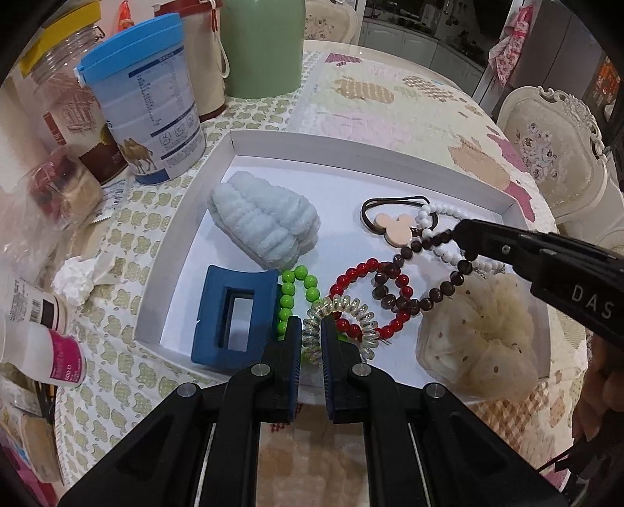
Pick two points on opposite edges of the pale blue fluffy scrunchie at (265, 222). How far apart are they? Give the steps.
Real size ≈ 8.4 cm
Opposite edges: (227, 180), (305, 254)
Size in the image = √((305 − 227)² + (254 − 180)²) = 108 px
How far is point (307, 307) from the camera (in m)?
0.168
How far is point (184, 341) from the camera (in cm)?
15.0
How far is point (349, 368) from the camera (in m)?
0.082
